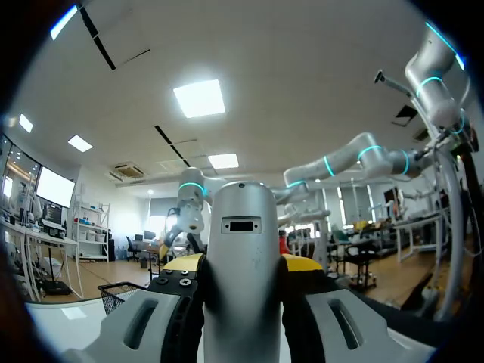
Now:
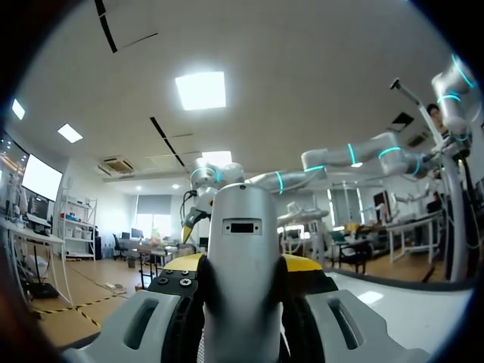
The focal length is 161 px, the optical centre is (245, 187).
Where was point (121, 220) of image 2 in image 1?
[134, 223]
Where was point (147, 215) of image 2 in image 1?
[159, 218]
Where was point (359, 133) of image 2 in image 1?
[363, 129]
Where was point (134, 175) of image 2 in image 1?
[145, 180]
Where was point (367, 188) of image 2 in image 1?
[377, 185]
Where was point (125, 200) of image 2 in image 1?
[137, 204]
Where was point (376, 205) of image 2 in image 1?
[386, 202]
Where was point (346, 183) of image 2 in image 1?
[354, 180]
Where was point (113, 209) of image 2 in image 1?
[126, 213]
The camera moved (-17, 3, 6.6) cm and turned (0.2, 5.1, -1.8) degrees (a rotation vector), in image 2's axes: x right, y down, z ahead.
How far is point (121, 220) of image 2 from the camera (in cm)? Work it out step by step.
Same point in image 1: (134, 223)
Lens distortion: too large to triangulate
Depth ≈ 419.1 cm
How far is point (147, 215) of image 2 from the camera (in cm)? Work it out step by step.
Same point in image 1: (159, 218)
Lens distortion: too large to triangulate
Depth ≈ 463.0 cm
